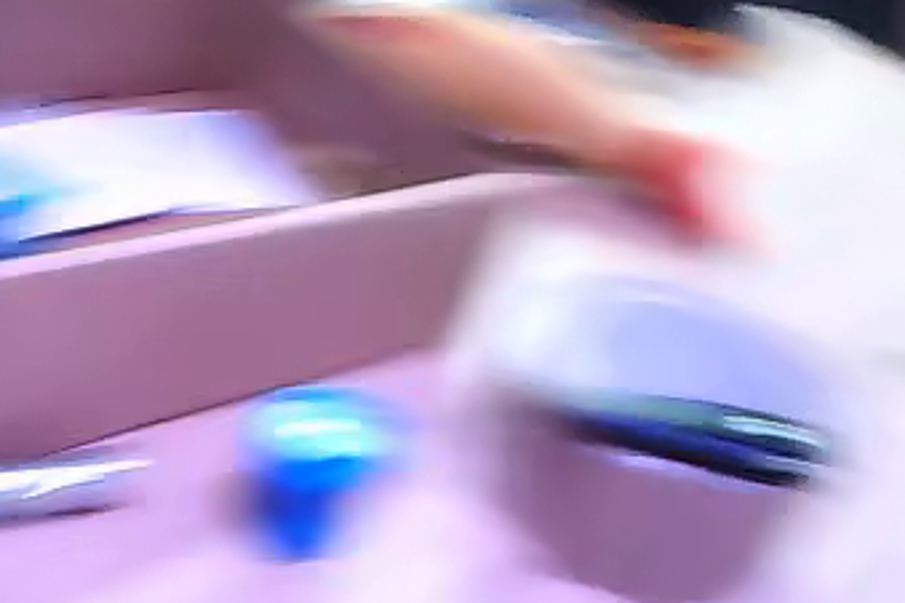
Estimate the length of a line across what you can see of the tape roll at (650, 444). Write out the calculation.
True span: about 7.6 cm
Opposite edges: (557, 407), (826, 461)
Span in the image = sqrt((826 - 557)^2 + (461 - 407)^2) = 274 px
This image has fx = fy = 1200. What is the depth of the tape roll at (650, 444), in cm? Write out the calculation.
Distance = focal length * true span / span in the image = 1200 * 7.6 / 274 = 33.3 cm
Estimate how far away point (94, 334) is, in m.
0.329
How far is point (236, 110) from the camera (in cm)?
54.4
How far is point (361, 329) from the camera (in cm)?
39.8
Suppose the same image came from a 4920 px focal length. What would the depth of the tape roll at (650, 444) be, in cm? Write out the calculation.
Distance = focal length * true span / span in the image = 4920 * 7.6 / 274 = 136.5 cm
